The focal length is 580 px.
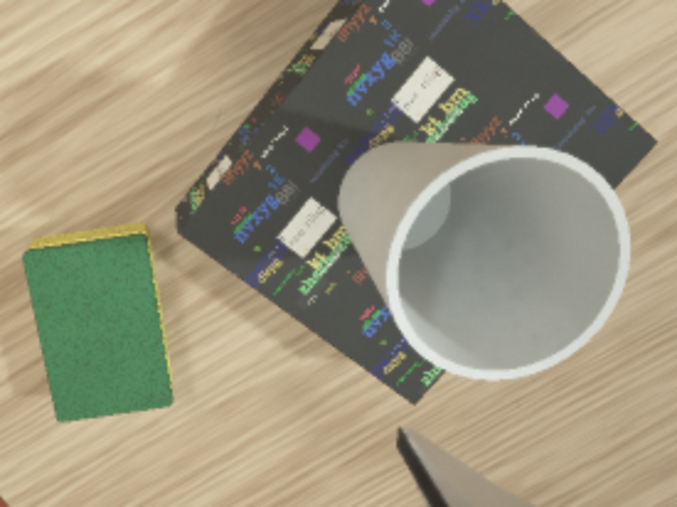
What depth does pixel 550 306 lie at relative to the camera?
8.29 inches

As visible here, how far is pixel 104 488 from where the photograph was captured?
313mm

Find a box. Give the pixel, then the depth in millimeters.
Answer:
(368, 97), 241 millimeters

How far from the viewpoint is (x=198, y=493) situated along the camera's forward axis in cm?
33.0

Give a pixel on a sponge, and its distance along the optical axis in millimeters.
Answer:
(99, 321), 257 millimeters

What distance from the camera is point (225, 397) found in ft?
1.036

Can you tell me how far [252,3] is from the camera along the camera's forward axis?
254 millimetres

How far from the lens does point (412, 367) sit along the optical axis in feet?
0.945

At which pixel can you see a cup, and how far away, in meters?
(488, 252), 0.239 meters
